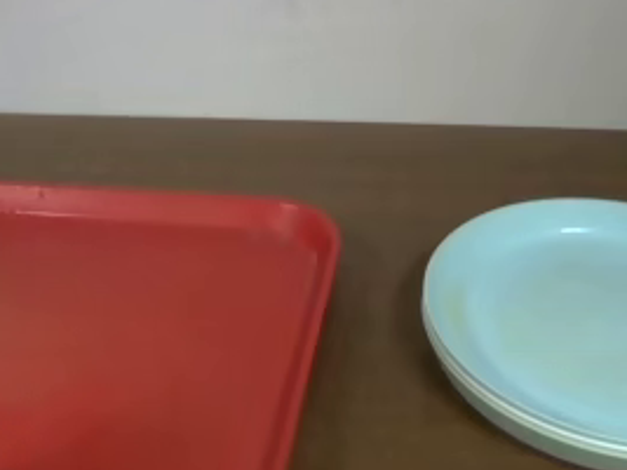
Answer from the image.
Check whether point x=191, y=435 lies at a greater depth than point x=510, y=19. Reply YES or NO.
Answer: NO
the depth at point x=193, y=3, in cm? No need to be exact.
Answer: 55
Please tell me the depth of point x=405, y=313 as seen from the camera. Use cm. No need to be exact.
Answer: 40
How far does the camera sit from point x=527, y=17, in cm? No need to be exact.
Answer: 53
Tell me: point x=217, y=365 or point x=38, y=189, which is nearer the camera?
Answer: point x=217, y=365
